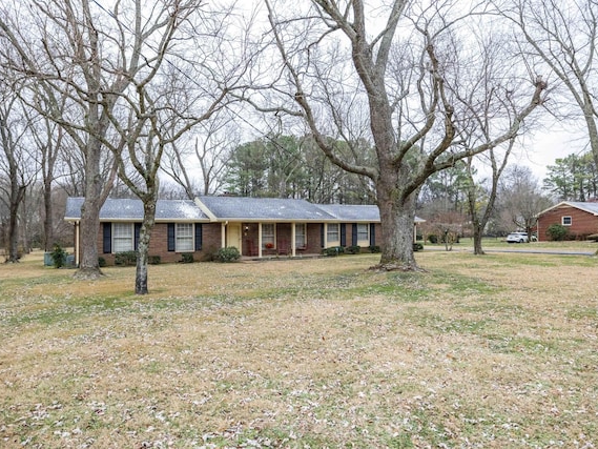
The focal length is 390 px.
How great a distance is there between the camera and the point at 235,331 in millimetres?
5939

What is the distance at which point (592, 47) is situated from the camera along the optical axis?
16.6m

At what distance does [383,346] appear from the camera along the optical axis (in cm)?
513

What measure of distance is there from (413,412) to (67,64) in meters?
7.68

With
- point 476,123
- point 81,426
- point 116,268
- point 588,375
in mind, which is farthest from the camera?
point 116,268

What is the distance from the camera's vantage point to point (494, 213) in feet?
143

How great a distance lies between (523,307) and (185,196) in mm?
37716

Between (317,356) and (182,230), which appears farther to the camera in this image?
(182,230)

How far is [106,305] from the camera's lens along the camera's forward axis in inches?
320

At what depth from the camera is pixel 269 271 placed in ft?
47.8

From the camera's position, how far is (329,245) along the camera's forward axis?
75.7 ft

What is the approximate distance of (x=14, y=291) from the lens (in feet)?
33.4

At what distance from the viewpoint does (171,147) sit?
29.5m

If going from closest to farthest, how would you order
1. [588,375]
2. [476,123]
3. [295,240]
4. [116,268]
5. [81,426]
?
1. [81,426]
2. [588,375]
3. [476,123]
4. [116,268]
5. [295,240]

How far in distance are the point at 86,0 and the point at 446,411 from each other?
9.43 metres

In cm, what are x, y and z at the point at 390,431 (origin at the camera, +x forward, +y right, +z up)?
(304, 71, -162)

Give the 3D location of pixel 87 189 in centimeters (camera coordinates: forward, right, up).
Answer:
(1327, -729, 120)

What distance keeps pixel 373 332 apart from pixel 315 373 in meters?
1.81

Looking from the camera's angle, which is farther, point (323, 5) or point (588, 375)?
point (323, 5)

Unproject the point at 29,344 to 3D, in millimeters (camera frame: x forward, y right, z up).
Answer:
(5385, -3775, -1681)

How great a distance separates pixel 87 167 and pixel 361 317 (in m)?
11.2

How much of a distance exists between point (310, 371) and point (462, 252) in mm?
20962

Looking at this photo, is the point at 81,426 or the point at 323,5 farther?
the point at 323,5
